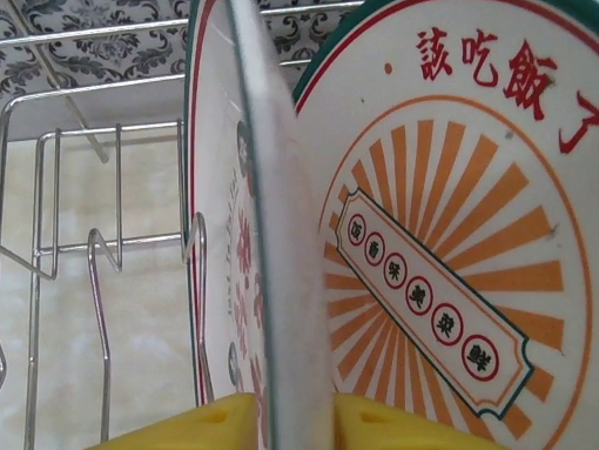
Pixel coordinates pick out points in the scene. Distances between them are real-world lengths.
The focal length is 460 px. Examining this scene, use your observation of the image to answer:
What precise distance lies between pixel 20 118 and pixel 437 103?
0.220 metres

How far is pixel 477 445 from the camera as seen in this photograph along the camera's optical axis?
0.068 meters

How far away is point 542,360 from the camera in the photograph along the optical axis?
9.9cm

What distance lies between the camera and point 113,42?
206 mm

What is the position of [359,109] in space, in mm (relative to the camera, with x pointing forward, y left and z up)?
(148, -19, 36)

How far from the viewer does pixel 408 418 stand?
77 millimetres

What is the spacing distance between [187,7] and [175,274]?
12.4 cm

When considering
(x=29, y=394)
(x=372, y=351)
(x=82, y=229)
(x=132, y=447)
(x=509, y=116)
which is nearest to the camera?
(x=132, y=447)

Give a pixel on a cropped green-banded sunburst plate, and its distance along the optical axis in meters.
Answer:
(468, 284), 0.118 meters

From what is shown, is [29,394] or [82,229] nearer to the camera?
[29,394]

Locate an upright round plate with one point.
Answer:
(262, 249)

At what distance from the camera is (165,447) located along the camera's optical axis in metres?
0.069

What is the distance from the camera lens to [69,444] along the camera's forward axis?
0.207 metres

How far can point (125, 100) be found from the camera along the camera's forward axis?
0.238 metres

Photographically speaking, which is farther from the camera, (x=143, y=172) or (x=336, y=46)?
(x=143, y=172)

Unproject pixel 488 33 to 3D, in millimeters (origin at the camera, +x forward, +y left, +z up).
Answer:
(105, -42, 43)

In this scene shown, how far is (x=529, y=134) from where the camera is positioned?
0.101m

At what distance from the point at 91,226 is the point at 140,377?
0.084 metres

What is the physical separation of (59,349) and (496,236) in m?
0.206
